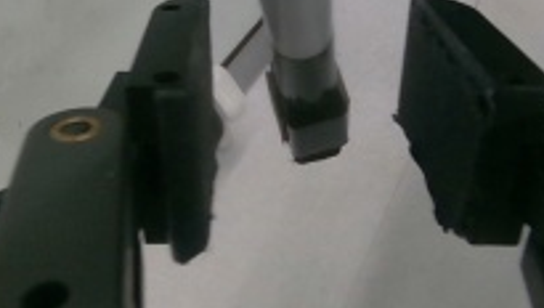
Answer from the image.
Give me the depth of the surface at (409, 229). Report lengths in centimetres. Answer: 24.8 centimetres
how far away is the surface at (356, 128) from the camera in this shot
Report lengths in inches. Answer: 10.6 inches
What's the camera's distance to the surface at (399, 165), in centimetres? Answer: 26.5 centimetres
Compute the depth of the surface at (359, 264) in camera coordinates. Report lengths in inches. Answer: 9.2 inches
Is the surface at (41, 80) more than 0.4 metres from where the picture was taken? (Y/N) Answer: N
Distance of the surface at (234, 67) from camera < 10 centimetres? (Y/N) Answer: N
